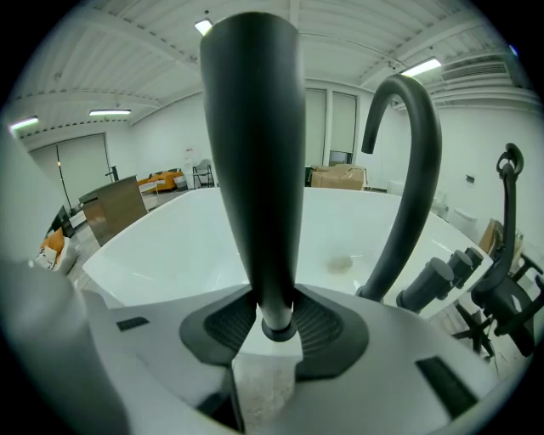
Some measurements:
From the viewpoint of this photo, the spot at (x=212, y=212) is 75.6 centimetres away.
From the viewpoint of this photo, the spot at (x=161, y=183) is 283.8 centimetres away.
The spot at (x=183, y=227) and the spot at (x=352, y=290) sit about 100.3 centimetres from each other.
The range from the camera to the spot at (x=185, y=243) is 58.7 centimetres.
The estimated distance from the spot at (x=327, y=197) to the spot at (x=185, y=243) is 81.2 centimetres.
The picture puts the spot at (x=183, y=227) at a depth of 59.3 centimetres.
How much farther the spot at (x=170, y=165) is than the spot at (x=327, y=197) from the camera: 253.3 centimetres.
